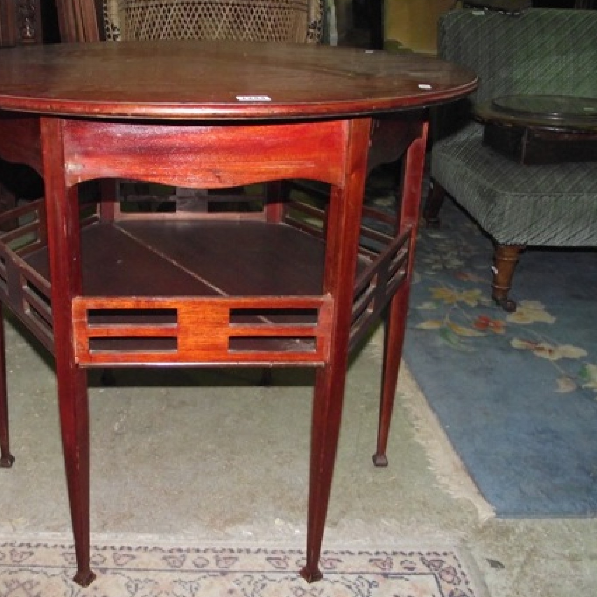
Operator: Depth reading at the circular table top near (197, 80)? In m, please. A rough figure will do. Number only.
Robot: 1.7
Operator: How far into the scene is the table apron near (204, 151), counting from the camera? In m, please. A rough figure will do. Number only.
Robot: 1.6
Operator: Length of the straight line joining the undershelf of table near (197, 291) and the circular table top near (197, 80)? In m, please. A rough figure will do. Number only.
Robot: 0.4
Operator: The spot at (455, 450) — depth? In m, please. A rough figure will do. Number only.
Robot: 2.2
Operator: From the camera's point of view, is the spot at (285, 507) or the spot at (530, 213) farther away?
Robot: spot at (530, 213)
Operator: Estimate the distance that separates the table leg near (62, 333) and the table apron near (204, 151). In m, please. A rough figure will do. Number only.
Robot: 0.4
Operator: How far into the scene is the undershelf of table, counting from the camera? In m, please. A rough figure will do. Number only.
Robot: 1.8
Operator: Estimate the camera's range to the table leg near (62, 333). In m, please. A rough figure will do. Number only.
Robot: 1.7
